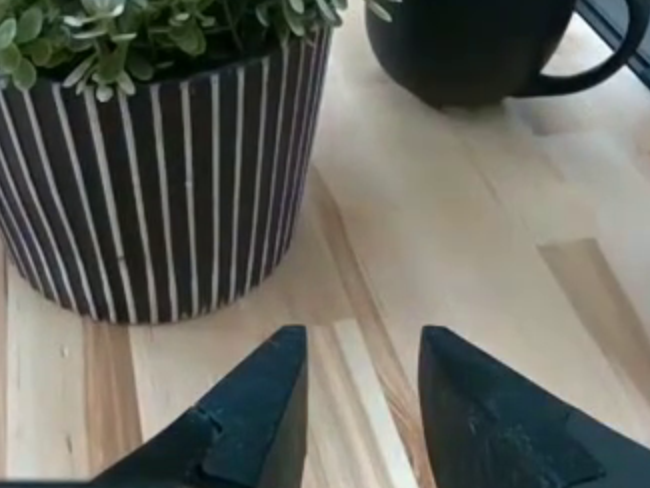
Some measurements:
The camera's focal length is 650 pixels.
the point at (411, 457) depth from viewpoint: 22.9 centimetres
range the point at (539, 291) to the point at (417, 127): 11.3 centimetres
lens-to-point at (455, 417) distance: 8.5 centimetres
